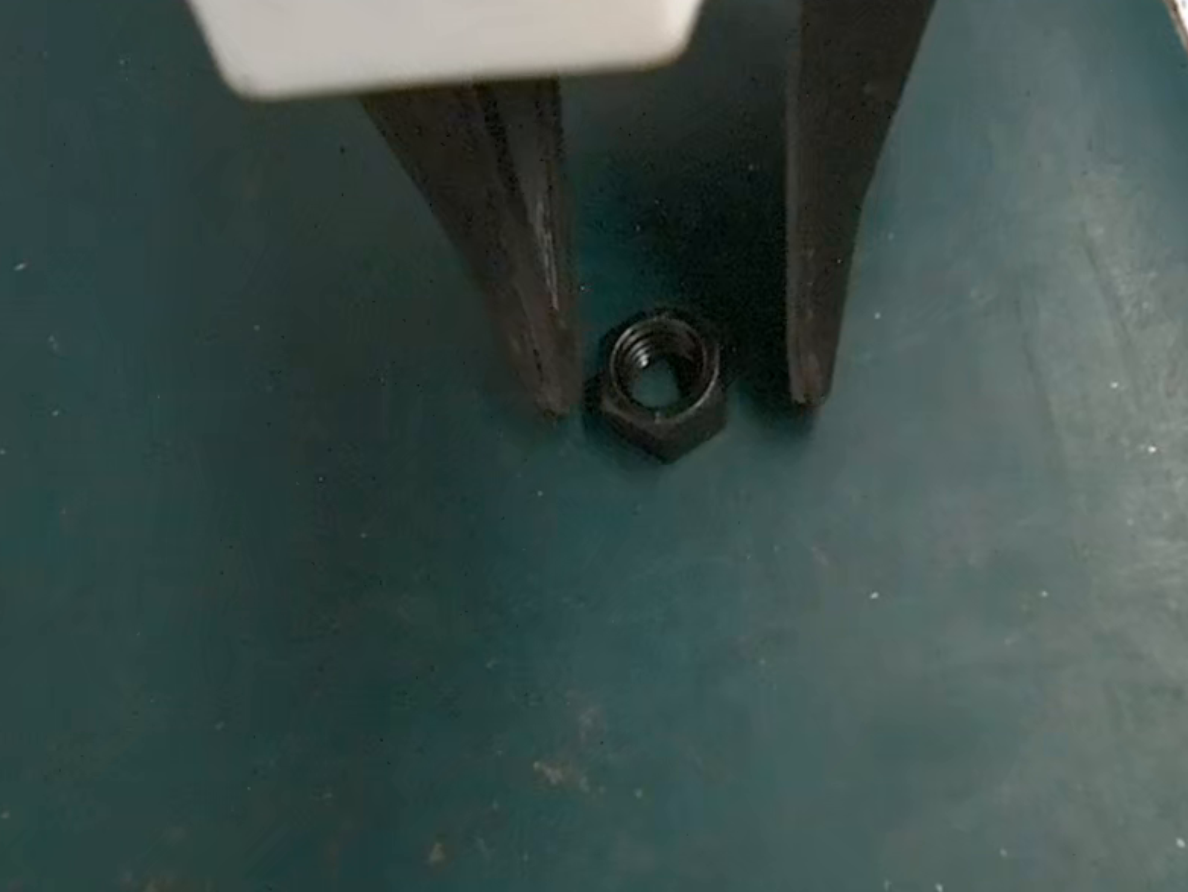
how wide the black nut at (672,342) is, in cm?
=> 2.2 cm
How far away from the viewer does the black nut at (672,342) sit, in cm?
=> 17.4 cm
